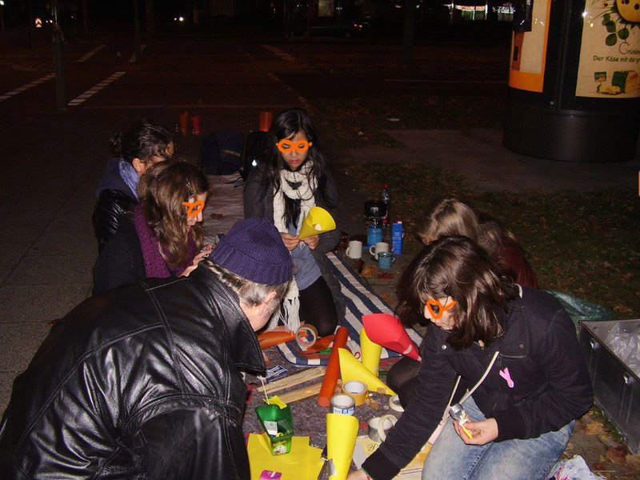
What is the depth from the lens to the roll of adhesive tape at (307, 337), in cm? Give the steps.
Edges: (303, 324), (303, 350)
True span parallel to the image plane ≈ 20.2 cm
Span in the image = 350 - 324 = 26 px
Focal length ≈ 610 px
Depth = focal length · true span / span in the image = 610 · 20.2 / 26 = 473.9 cm
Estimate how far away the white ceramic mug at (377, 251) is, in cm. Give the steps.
Edges: (371, 254), (388, 243)
True span parallel to the image plane ≈ 20.8 cm
Span in the image = √((388 - 371)² + (254 - 243)²) = 20 px
Depth = focal length · true span / span in the image = 610 · 20.8 / 20 = 634.4 cm
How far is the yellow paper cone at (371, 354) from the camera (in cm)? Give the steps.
Edges: (363, 328), (376, 376)
True span parallel to the image plane ≈ 33.7 cm
Span in the image = √((376 - 363)² + (376 - 328)²) = 50 px
Depth = focal length · true span / span in the image = 610 · 33.7 / 50 = 411.1 cm
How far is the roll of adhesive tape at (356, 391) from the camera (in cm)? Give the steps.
Edges: (356, 380), (356, 405)
True span parallel to the image plane ≈ 15.6 cm
Span in the image = 405 - 380 = 25 px
Depth = focal length · true span / span in the image = 610 · 15.6 / 25 = 380.6 cm
